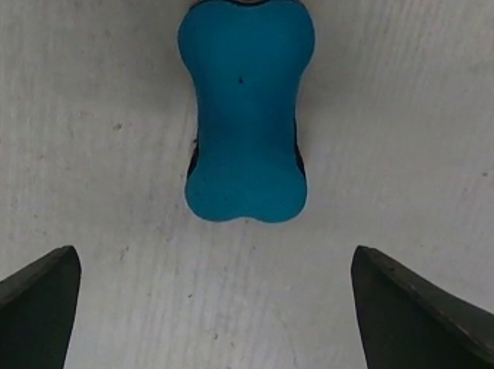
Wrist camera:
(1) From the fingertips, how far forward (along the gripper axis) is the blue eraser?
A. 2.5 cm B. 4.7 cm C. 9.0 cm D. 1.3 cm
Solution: B. 4.7 cm
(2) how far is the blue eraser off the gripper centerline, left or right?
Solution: Right 0.9 cm.
